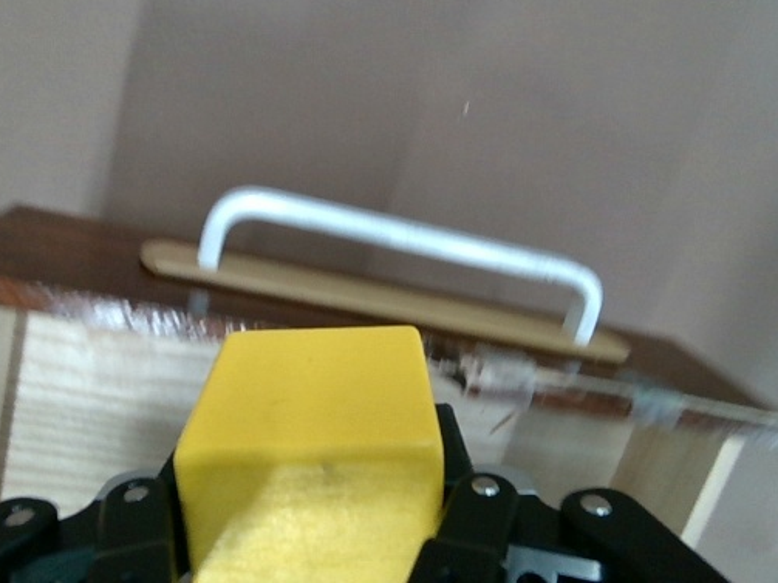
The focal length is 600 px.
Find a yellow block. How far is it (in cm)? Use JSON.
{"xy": [307, 436], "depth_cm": 11.1}
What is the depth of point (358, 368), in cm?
13.4
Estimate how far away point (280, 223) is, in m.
0.376
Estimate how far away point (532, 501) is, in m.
0.117
